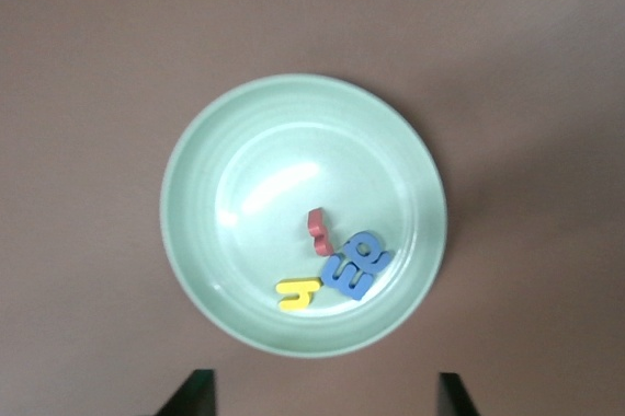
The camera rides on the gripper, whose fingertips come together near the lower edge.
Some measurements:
- In the wrist camera image, what side-to-side and up-down translation aligns the tool tip with the round pale mint-green plate at (186, 147)?
a. 105 millimeters left / 113 millimeters down
b. 105 millimeters right / 113 millimeters down
c. 105 millimeters right / 113 millimeters up
d. 105 millimeters left / 113 millimeters up
- d
- How far is it, along the gripper's heading, from the fingertips to the round pale mint-green plate at (186, 147)?
a. 136 millimeters
b. 248 millimeters
c. 451 millimeters
- a
